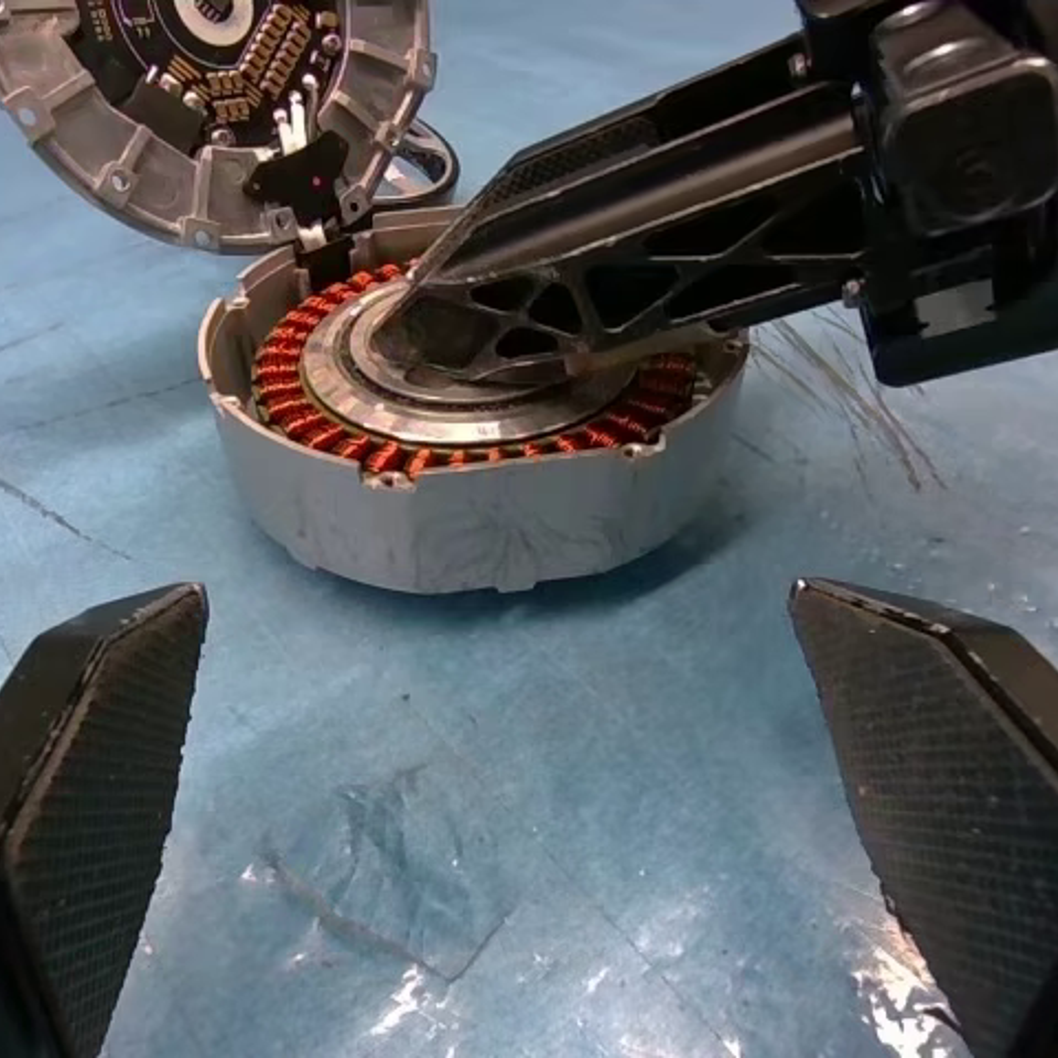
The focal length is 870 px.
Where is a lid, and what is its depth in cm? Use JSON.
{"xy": [155, 104], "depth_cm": 16.2}
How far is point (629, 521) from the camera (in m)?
0.130
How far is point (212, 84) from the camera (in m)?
0.167
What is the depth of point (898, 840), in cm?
8.3
